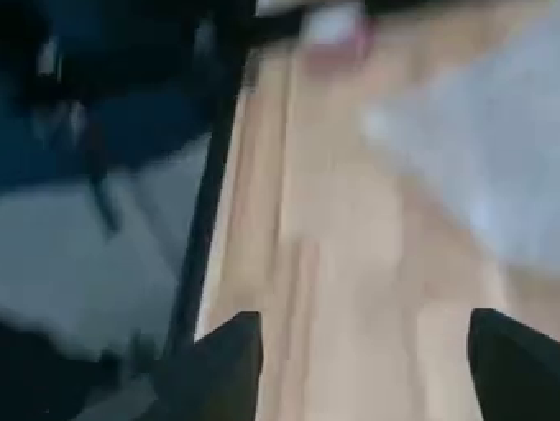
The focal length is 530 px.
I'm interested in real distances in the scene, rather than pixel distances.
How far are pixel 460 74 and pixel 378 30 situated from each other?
124 millimetres

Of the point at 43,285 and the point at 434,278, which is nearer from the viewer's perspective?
the point at 434,278

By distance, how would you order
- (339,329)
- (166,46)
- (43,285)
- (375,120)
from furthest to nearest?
(43,285) → (166,46) → (375,120) → (339,329)

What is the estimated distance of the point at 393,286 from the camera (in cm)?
31.8

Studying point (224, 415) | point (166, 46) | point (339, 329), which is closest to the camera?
point (224, 415)

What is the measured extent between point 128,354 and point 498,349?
0.256 meters

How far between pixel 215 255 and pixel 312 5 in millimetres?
330

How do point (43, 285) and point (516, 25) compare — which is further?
point (43, 285)

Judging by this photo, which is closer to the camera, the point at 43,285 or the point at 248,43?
the point at 248,43

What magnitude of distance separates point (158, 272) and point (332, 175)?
1187 millimetres

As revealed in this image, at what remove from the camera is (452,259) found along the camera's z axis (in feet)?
1.045

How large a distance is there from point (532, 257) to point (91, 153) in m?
1.723

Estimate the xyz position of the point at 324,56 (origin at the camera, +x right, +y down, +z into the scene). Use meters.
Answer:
(0.042, -0.142, 0.502)

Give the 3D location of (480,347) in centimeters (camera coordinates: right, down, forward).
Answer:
(3.8, 2.6, 9.7)

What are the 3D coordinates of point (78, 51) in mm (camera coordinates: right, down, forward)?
(-236, -186, 651)

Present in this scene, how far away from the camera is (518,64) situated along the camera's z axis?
43.2 centimetres

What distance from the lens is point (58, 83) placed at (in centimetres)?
63.3

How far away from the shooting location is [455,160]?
37.7cm

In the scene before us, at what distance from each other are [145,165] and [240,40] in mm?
1318

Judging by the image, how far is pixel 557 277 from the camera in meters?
0.288

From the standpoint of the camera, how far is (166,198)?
5.671ft

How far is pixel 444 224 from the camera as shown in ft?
1.115

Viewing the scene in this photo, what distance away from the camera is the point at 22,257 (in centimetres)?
175.6
